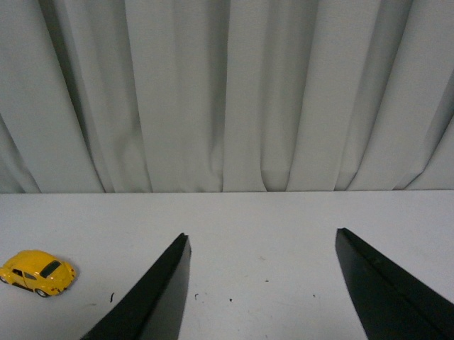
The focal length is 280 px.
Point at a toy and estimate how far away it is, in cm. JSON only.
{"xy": [37, 271], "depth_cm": 35.6}
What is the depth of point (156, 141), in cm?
48.4
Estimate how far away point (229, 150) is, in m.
0.493
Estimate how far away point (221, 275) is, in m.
0.398
